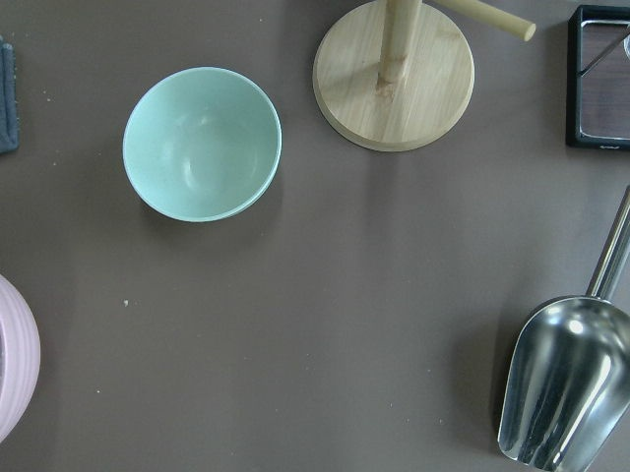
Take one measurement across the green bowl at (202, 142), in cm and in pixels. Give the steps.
Actual size ≈ 13.3 cm
Edge pixels: (123, 144), (281, 144)
Size in the image = 281 - 123 = 158 px
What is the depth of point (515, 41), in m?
0.431
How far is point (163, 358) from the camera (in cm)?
40.8
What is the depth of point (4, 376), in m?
0.328
